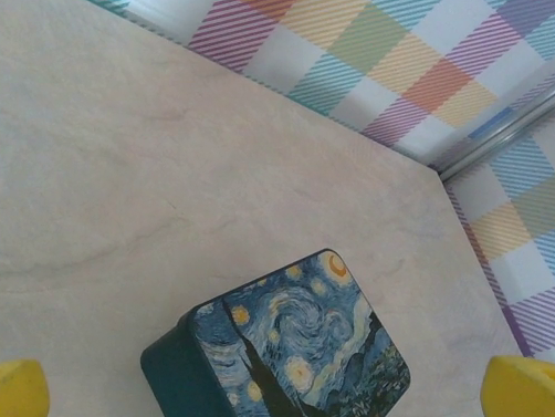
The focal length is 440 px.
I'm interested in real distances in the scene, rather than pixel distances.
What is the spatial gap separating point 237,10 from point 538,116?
58.6cm

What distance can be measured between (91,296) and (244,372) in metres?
0.12

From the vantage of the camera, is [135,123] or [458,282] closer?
[135,123]

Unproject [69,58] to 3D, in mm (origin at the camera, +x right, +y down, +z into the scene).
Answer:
(-202, -146, 412)

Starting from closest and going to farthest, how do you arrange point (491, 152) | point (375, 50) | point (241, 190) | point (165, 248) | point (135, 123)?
1. point (165, 248)
2. point (135, 123)
3. point (241, 190)
4. point (375, 50)
5. point (491, 152)

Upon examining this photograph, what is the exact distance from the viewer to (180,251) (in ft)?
1.22

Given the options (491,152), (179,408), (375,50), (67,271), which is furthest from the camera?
(491,152)

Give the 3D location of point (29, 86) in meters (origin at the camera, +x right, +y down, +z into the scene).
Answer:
(-0.213, -0.105, 0.364)

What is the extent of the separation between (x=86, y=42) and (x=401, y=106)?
517mm

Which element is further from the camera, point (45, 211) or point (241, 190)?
point (241, 190)

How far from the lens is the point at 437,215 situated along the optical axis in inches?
30.09

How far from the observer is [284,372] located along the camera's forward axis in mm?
275

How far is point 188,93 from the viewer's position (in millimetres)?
502

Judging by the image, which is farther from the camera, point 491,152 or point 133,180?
point 491,152

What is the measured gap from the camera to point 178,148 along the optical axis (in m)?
0.44

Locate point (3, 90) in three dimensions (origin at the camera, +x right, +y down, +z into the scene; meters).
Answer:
(-0.224, -0.097, 0.346)

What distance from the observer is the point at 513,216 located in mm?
819

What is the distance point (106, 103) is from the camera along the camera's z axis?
41.1cm

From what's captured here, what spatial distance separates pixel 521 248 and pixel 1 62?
82.6cm

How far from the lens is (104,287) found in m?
0.31

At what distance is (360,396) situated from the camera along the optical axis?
0.31 m

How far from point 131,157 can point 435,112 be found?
0.58 meters

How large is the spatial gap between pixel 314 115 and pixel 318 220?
21.6 centimetres
